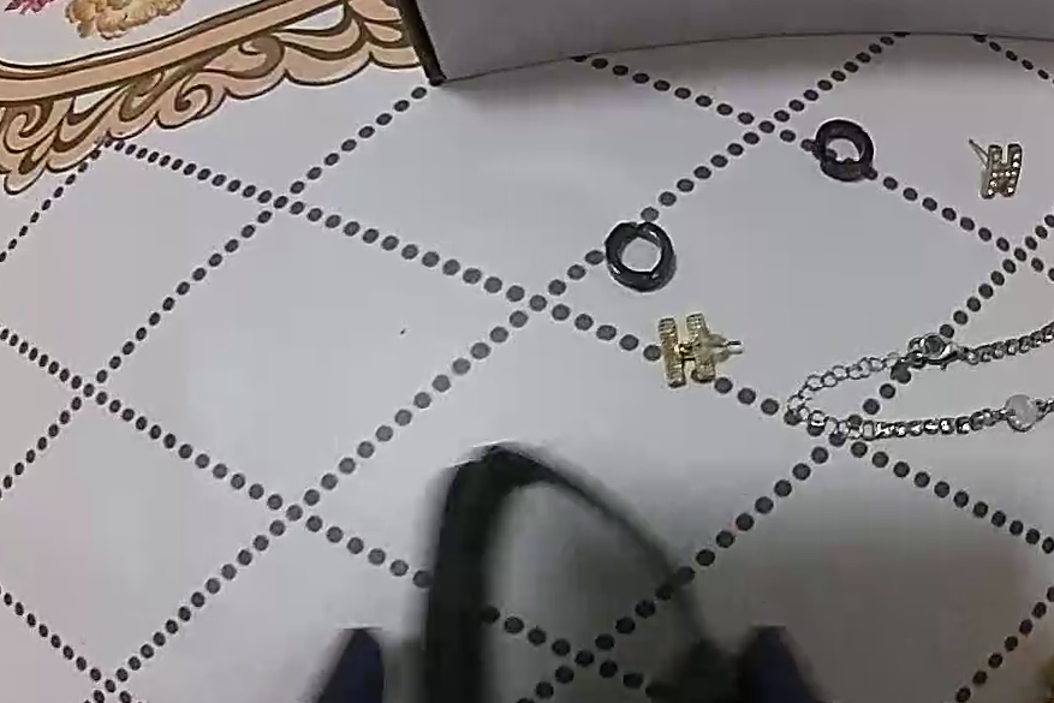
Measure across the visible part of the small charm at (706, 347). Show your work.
True size ≈ 1.5 cm
Opposite edges: (661, 354), (741, 342)
Apparent size = √((741 − 661)² + (354 − 342)²) = 81 px
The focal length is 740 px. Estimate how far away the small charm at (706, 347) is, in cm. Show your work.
Depth = focal length × true size / apparent size = 740 × 1.5 / 81 = 13.7 cm
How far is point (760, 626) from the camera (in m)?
0.129
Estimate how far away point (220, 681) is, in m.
0.134
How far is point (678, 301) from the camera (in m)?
0.138
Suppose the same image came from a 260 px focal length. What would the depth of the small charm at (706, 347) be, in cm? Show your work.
Depth = focal length × true size / apparent size = 260 × 1.5 / 81 = 4.8 cm
